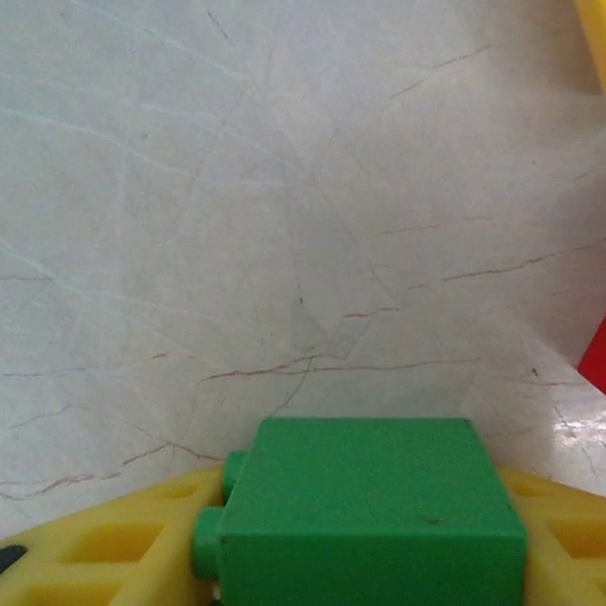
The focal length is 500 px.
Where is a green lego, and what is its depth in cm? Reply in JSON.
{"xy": [359, 511], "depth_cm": 6.6}
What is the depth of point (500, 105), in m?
0.078
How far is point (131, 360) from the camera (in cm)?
8.9
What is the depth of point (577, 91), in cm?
7.7
